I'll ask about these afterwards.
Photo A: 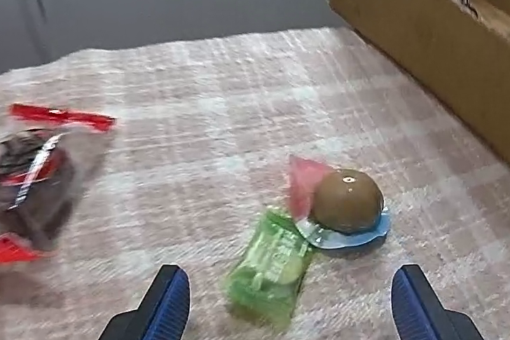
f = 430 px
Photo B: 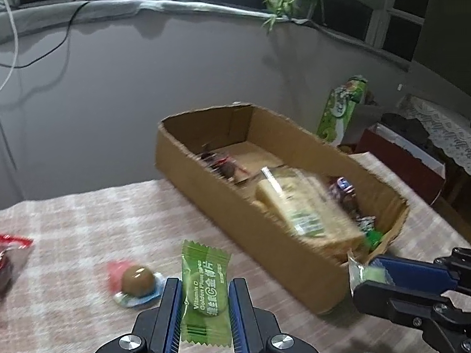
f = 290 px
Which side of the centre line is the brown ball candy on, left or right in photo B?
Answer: Left.
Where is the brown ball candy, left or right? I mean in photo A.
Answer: Right.
